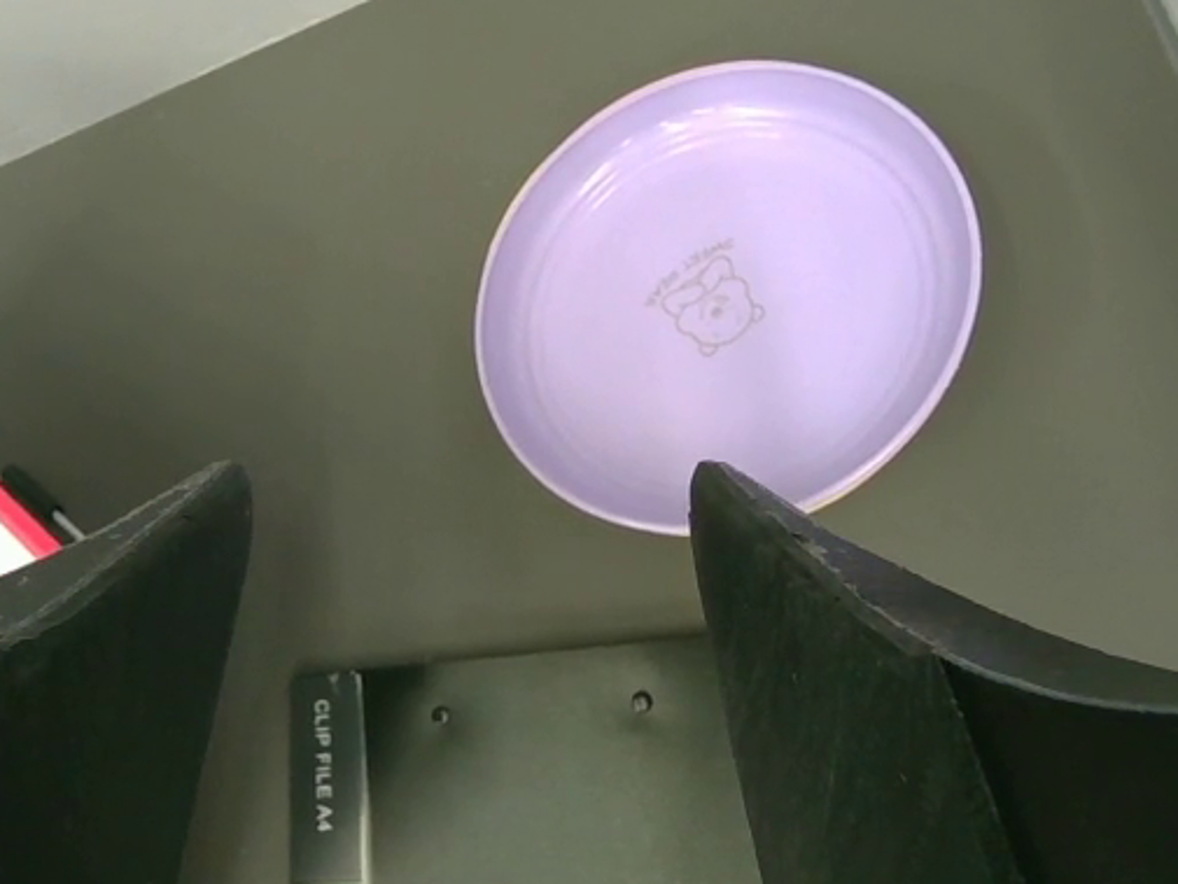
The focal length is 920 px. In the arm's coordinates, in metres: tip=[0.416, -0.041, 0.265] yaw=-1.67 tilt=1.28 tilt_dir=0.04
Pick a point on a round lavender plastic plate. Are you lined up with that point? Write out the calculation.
Round lavender plastic plate: at (733, 278)
Spot straight below the gripper: (731, 619)
Offset right in the image ≈ 0.017 m
Offset up in the image ≈ 0.132 m
Image right, in the arm's axes = (cos(yaw), sin(yaw)) = (cos(-1.67), sin(-1.67)) = (-0.099, -0.995)
Image up, in the arm's axes = (-sin(yaw), cos(yaw)) = (0.995, -0.099)
Move = offset right * image right + offset up * image up = 0.017 * (-0.099, -0.995) + 0.132 * (0.995, -0.099) = (0.130, -0.030) m
Goal = tip + move = (0.416, -0.041) + (0.130, -0.030) = (0.546, -0.071) m
Length of the move = sqrt(0.130^2 + (-0.030)^2) = 0.133 m
Lined up (within 0.02 m)? 0.133 >= 0.02, so no
